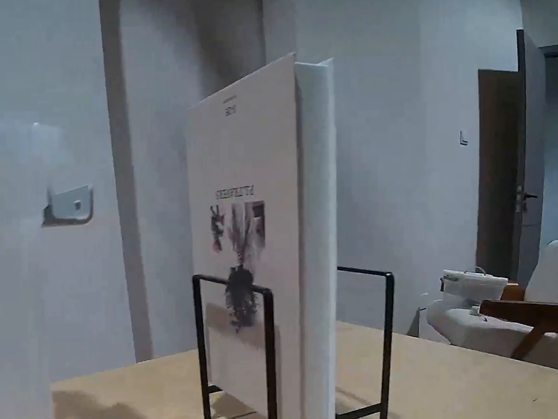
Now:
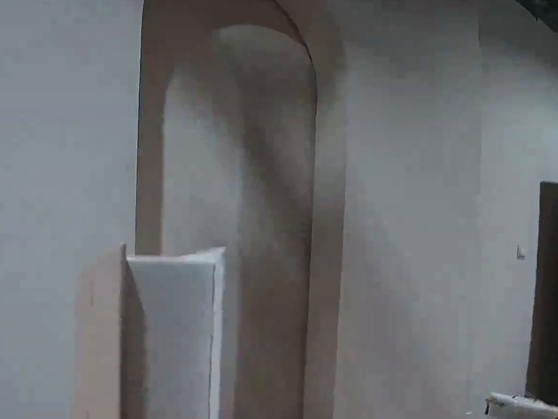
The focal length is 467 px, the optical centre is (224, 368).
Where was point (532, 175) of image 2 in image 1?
[470, 63]
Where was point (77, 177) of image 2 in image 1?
[49, 88]
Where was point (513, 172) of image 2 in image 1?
[451, 60]
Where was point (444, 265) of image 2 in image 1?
[394, 151]
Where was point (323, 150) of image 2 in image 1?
[274, 46]
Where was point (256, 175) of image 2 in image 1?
[212, 75]
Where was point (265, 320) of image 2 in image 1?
hidden
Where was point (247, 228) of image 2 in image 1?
hidden
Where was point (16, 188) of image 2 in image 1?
out of view
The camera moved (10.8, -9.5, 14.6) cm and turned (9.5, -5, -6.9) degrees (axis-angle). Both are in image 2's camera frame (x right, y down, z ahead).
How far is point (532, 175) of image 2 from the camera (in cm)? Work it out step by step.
In image 1: (470, 63)
Lens distortion: too large to triangulate
Estimated depth ≈ 268.0 cm
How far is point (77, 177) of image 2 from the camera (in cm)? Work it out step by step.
In image 1: (49, 88)
Lens distortion: too large to triangulate
Estimated depth ≈ 121.7 cm
